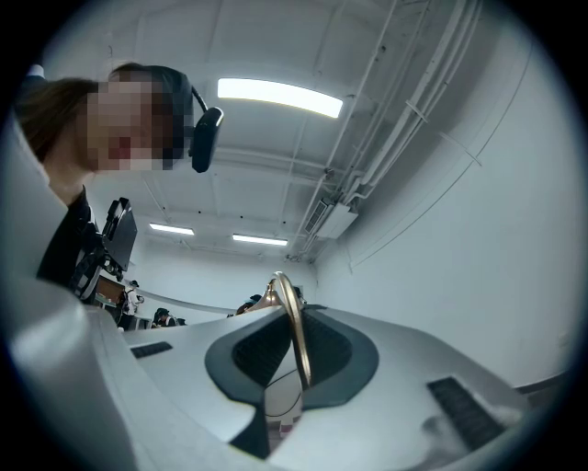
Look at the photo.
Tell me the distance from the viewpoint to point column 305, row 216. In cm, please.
Looks like 252.4 cm.
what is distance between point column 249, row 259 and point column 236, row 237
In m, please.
Around 1.313 m.
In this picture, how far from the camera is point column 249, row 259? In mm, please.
Its depth is about 3894 mm.
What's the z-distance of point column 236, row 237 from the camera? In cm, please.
That's 277.5 cm.
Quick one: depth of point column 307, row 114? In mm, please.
That's 1572 mm.
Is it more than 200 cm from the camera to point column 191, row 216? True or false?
true
